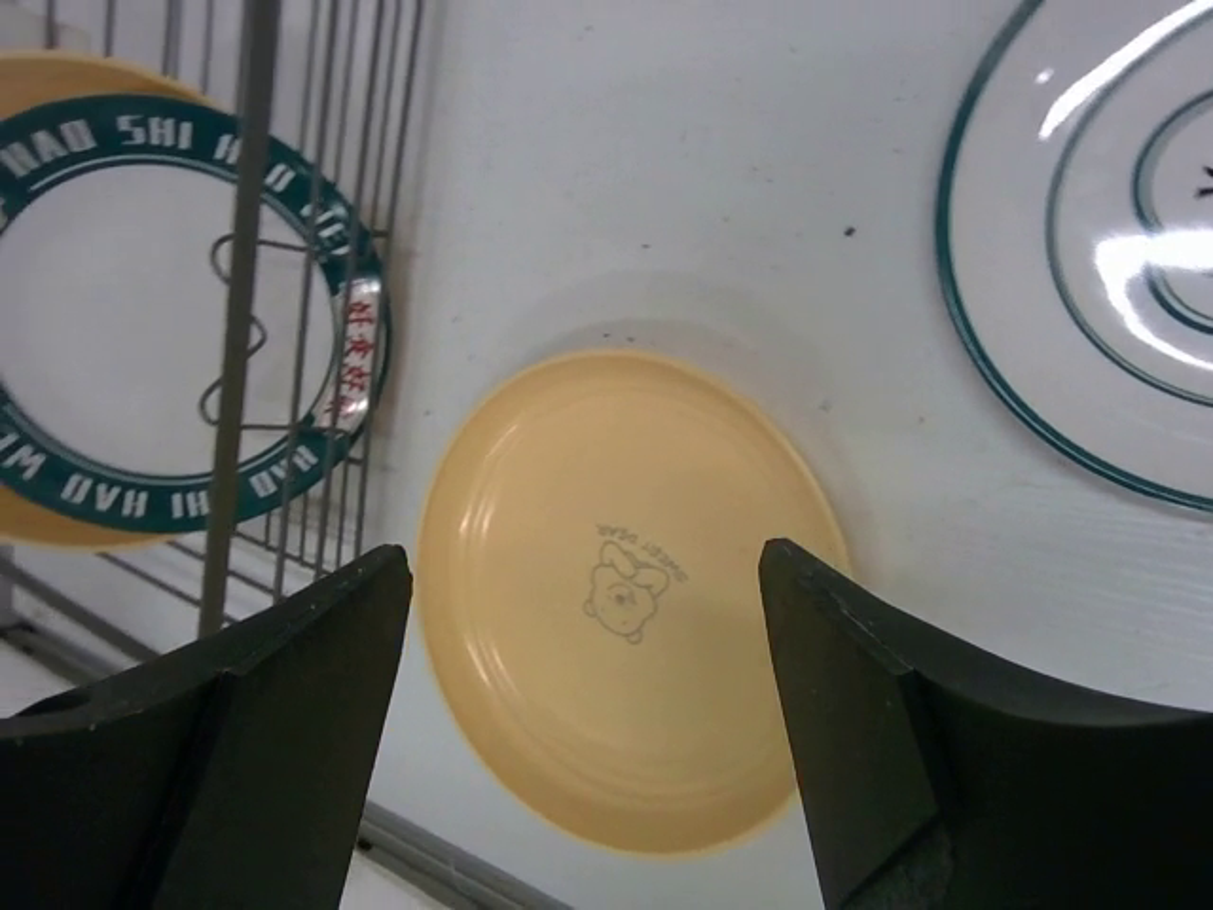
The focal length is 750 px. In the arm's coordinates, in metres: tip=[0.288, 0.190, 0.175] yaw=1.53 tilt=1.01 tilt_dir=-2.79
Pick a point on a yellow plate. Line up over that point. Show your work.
Yellow plate: at (609, 497)
Where the gripper would land: (802, 520)
Error right in the image ≈ -0.082 m
Error up in the image ≈ 0.009 m
Image right, in the arm's axes = (cos(yaw), sin(yaw)) = (cos(1.53), sin(1.53)) = (0.041, 0.999)
Image up, in the arm's axes = (-sin(yaw), cos(yaw)) = (-0.999, 0.041)
Move = error right * image right + error up * image up = -0.082 * (0.041, 0.999) + 0.009 * (-0.999, 0.041) = (-0.012, -0.082) m
Target = tip + move = (0.288, 0.190) + (-0.012, -0.082) = (0.276, 0.108) m
Distance to move = sqrt((-0.012)^2 + (-0.082)^2) = 0.083 m
Lined up before the move (within 0.02 m)? 0.083 >= 0.02, so no
